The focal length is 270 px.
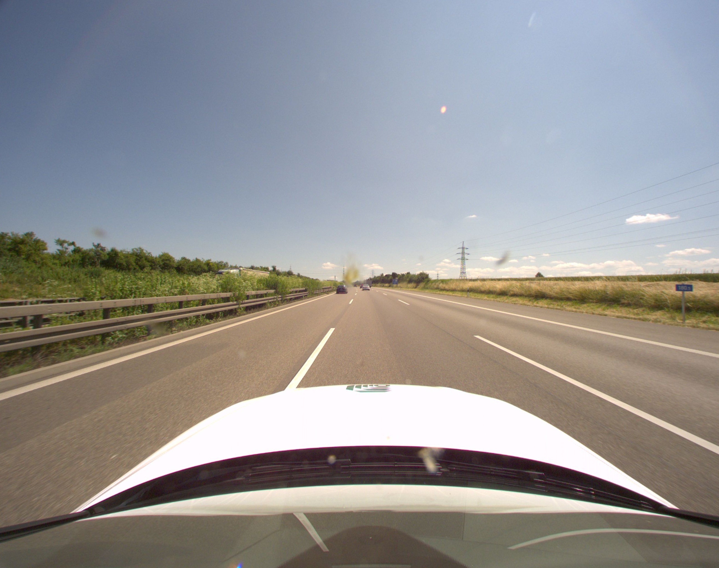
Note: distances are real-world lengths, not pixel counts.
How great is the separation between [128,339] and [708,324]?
1722cm

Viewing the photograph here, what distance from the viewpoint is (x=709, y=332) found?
25.8 ft

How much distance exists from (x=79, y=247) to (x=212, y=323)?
35922 millimetres

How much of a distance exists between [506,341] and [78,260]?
43.2 metres

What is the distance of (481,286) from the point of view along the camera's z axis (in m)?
32.7

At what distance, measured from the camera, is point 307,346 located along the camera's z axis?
21.7 feet

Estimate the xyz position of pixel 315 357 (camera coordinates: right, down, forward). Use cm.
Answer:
(-103, 156, 563)

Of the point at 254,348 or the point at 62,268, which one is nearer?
the point at 254,348

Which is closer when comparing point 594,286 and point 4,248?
point 594,286

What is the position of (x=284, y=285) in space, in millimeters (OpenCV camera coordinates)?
(-5951, 237, 19908)

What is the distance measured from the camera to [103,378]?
4.51m

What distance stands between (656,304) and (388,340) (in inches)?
581

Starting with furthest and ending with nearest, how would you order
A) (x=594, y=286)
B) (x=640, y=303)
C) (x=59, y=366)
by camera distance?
(x=594, y=286)
(x=640, y=303)
(x=59, y=366)

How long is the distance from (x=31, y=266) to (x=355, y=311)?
110ft

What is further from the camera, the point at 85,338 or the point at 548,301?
the point at 548,301

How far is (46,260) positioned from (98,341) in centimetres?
3420

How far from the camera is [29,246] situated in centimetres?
2683

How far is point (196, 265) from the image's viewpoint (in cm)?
5229

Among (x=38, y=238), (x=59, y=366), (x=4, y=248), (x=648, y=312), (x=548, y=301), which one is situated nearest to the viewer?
(x=59, y=366)

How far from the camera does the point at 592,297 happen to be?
1686 cm

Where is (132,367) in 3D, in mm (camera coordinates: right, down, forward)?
(-4332, 1569, 5025)

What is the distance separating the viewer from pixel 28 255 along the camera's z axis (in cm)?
2685

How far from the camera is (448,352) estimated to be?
5.79m
